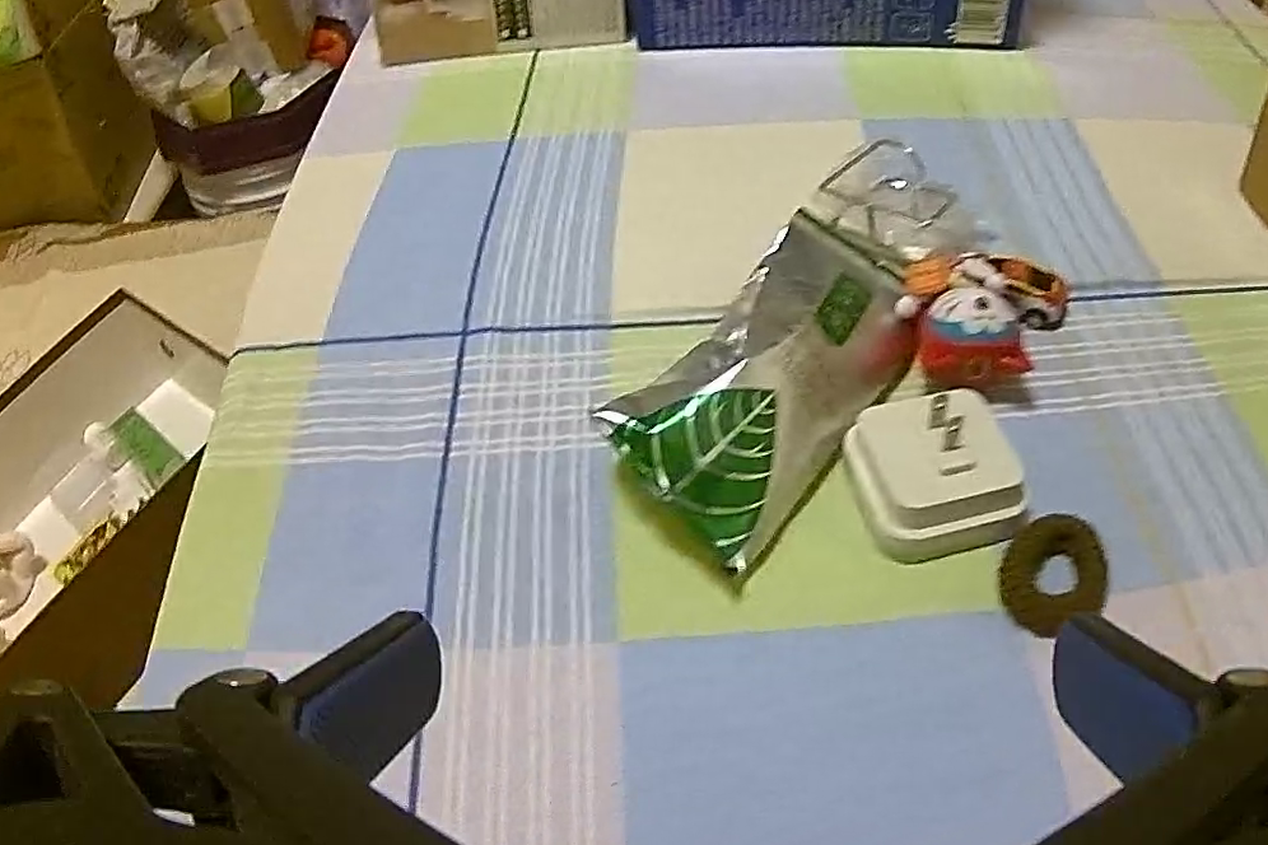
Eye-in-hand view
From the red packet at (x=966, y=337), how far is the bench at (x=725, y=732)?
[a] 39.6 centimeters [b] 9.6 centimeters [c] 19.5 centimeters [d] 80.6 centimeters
[c] 19.5 centimeters
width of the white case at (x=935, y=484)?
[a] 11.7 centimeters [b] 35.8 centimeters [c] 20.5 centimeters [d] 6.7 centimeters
[d] 6.7 centimeters
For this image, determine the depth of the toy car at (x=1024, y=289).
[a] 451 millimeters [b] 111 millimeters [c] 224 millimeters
[a] 451 millimeters
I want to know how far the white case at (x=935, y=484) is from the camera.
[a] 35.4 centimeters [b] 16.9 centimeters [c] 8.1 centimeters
[a] 35.4 centimeters
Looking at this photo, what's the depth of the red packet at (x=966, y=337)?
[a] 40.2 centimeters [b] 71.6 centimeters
[a] 40.2 centimeters
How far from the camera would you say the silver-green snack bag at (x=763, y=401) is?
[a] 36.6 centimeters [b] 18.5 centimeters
[a] 36.6 centimeters
